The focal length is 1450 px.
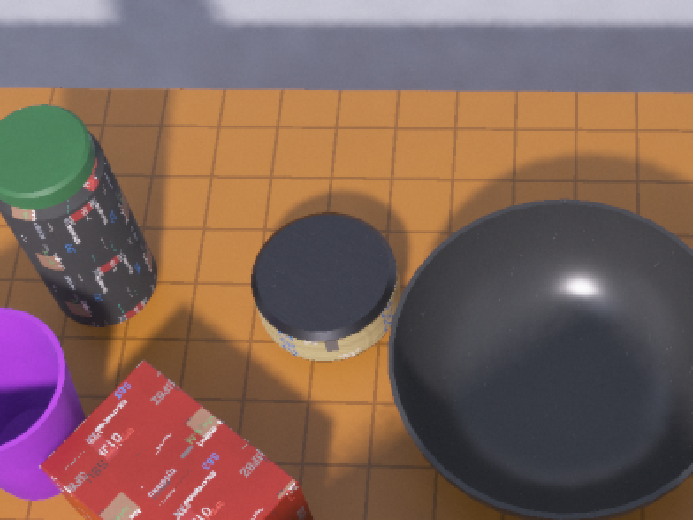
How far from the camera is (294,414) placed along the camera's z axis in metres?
0.836

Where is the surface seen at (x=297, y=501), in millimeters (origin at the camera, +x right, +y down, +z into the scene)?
(-25, 125, 756)

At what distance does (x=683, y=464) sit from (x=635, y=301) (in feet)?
0.358

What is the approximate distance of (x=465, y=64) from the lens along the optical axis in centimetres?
117.3

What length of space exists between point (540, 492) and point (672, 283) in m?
0.140

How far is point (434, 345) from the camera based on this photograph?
82.0 cm

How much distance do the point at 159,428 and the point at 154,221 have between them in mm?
187

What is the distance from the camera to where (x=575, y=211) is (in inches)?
32.06

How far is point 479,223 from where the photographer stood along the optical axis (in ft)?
2.661

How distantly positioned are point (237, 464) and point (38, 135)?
200mm

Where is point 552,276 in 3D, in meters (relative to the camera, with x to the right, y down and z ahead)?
(0.120, 0.010, 0.839)

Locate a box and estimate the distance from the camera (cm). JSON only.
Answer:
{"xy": [182, 496], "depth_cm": 74.3}

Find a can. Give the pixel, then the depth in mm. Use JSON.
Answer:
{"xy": [326, 287], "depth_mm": 835}

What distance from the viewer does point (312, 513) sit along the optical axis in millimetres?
806

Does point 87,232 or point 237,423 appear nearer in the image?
point 87,232

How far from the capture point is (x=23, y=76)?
1244 millimetres

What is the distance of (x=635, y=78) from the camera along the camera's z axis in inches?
46.03
